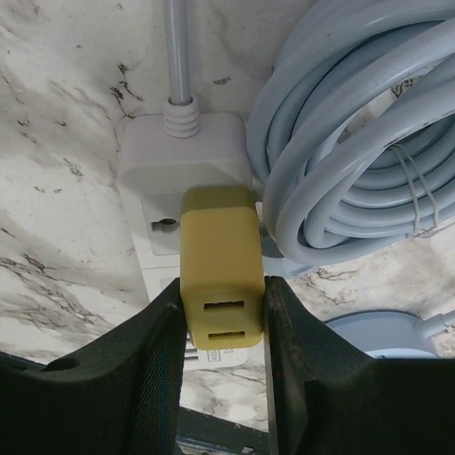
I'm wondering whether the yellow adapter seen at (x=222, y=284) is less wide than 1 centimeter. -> nope
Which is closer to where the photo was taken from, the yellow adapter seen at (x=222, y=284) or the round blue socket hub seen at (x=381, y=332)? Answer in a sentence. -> The yellow adapter seen at (x=222, y=284) and the round blue socket hub seen at (x=381, y=332) differ in depth, and the closer of them is the yellow adapter.
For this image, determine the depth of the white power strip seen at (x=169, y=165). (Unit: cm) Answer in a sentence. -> From the lens, the white power strip seen at (x=169, y=165) is about 14.1 centimeters away.
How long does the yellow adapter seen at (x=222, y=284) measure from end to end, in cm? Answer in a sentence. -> Along its longest axis, the yellow adapter seen at (x=222, y=284) measures 5.5 centimeters.
